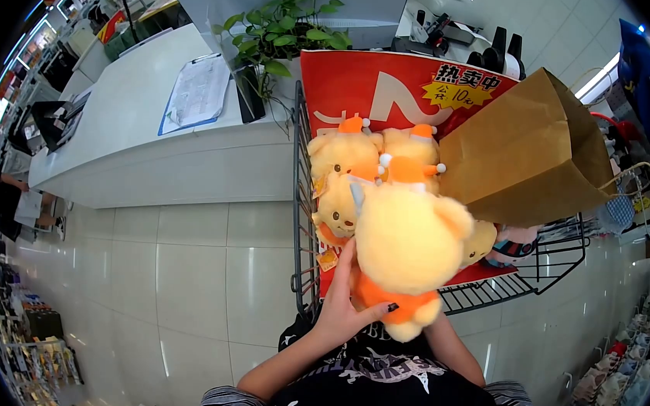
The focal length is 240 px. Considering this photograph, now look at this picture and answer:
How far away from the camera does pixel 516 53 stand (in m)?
0.346

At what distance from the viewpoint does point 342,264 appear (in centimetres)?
28.8

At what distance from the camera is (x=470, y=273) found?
529mm

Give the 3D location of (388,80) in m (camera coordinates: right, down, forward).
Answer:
(0.100, -0.199, 0.339)

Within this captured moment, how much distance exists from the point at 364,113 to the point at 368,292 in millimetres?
328

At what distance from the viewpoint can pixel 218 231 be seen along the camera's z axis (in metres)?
1.387

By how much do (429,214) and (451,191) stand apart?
7.73 inches

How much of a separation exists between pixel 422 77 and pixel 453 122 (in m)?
0.138

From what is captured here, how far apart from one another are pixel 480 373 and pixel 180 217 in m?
1.728

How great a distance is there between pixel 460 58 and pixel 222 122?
2.584 ft

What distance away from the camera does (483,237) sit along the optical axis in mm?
420

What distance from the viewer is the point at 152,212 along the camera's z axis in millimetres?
1465

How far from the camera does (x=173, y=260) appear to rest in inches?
53.16

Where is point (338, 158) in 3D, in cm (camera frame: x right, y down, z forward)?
(2.7, -8.9, 46.5)

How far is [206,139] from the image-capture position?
1274 mm

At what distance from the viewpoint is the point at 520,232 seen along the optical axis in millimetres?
420

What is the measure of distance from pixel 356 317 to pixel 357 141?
32.7cm

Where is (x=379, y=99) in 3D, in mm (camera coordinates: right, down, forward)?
(96, -186, 390)
